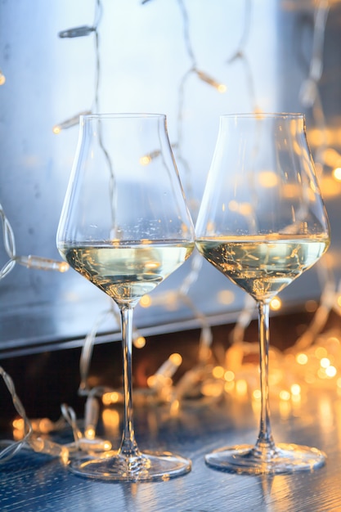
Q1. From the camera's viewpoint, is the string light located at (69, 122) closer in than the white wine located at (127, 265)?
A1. no

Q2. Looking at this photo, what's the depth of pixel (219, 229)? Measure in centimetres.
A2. 88.7

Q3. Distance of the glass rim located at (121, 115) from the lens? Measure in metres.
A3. 0.860

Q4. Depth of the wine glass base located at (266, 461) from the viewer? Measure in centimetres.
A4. 87.9

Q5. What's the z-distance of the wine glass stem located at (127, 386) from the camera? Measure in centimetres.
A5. 87.2

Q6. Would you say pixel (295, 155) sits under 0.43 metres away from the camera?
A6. no

